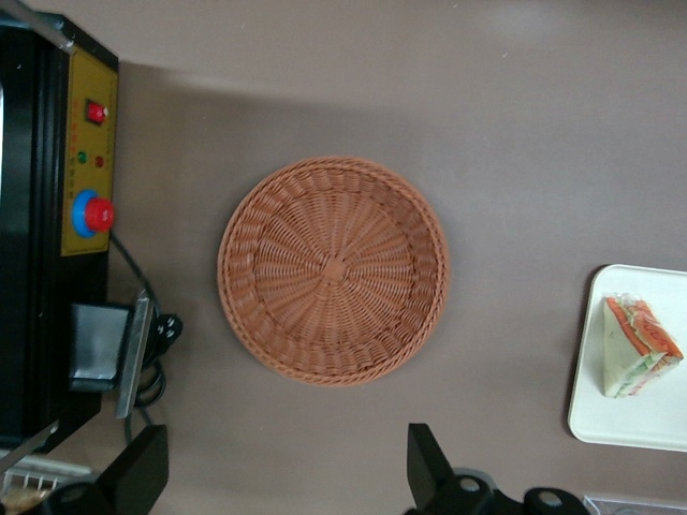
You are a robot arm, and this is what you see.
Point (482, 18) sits 554 mm from the camera.
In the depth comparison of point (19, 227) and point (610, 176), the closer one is point (19, 227).
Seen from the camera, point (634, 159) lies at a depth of 576 mm.
